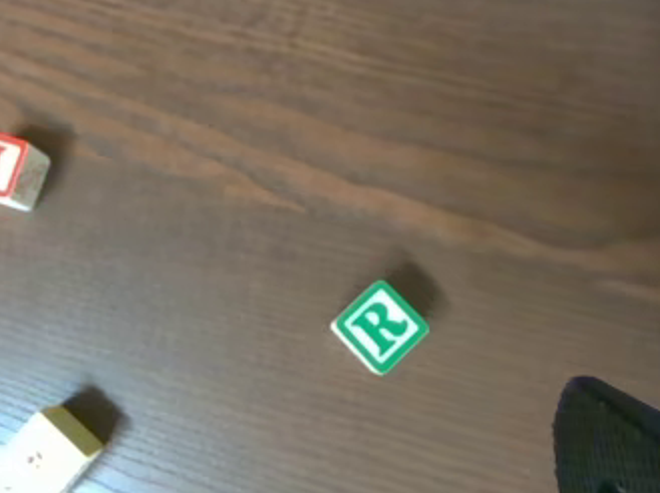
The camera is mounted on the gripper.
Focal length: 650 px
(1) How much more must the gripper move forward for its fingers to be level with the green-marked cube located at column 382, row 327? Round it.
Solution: 16 centimeters
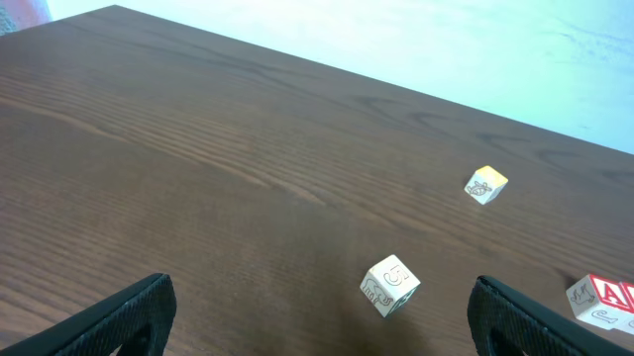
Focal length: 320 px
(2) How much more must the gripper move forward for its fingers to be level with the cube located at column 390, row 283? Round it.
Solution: 11 centimeters
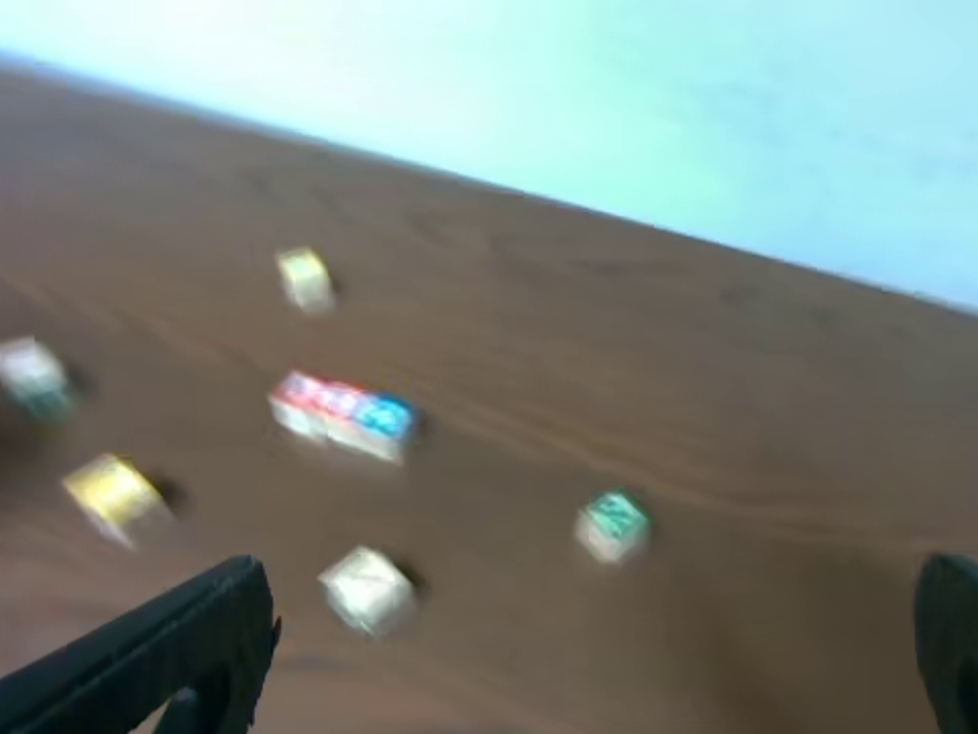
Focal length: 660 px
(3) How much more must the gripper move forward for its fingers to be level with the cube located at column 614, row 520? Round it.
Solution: 28 centimeters
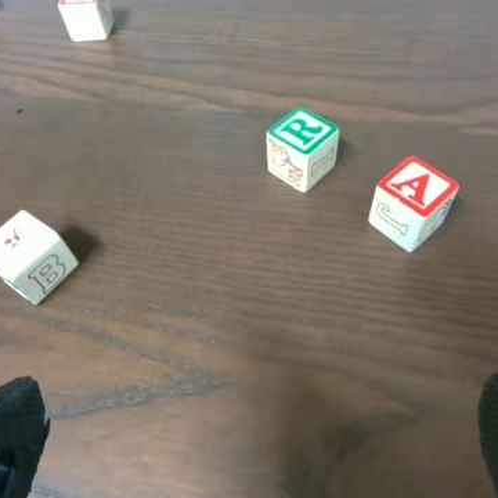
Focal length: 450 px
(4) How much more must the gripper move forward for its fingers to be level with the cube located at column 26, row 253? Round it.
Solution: 12 centimeters
